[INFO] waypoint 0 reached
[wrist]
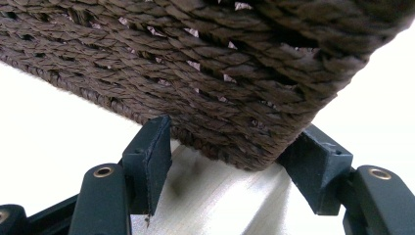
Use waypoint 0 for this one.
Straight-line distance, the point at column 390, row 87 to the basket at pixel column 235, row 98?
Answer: 5.3 in
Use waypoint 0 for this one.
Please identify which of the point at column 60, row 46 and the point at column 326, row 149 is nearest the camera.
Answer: the point at column 326, row 149
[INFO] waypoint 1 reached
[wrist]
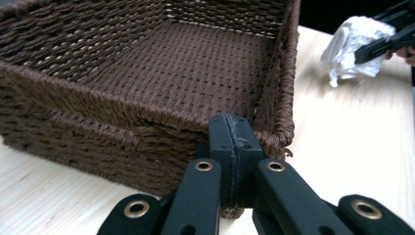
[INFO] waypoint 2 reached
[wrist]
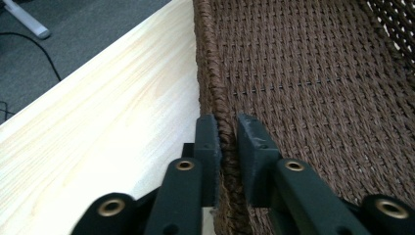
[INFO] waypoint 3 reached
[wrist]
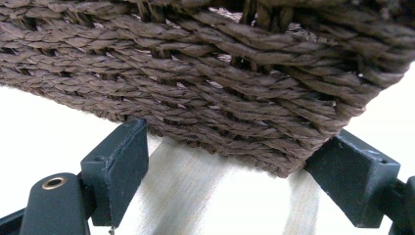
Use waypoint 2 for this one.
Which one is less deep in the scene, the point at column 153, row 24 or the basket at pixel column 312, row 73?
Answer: the basket at pixel column 312, row 73
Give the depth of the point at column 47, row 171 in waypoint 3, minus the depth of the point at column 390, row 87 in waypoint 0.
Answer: -1.9 in
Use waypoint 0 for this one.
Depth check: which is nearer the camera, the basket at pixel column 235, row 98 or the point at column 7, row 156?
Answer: the basket at pixel column 235, row 98
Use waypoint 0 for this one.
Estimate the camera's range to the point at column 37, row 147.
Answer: 4.4 in
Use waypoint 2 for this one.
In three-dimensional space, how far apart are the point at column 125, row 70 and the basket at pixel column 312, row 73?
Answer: 8.9 in
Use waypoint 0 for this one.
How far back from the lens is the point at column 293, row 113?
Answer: 2.5 in
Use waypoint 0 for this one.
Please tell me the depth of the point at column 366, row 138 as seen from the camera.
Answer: 3.9 in
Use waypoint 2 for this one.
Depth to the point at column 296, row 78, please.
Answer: 9.2 in
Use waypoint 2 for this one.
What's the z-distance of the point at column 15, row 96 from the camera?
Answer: 41.8 in
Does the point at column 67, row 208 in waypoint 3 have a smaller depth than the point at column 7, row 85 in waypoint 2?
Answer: yes
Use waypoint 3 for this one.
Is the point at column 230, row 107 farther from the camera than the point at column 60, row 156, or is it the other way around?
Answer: the point at column 60, row 156
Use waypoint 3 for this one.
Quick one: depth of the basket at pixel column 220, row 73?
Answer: 2.3 in
